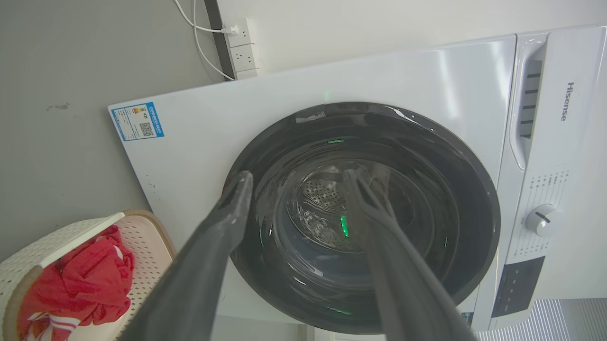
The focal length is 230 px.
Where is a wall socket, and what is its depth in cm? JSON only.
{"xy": [242, 50], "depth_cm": 103.5}
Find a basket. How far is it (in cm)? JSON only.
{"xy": [142, 237], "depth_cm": 42.8}
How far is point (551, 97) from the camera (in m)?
0.33
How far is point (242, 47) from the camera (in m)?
1.03
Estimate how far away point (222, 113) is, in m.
0.43
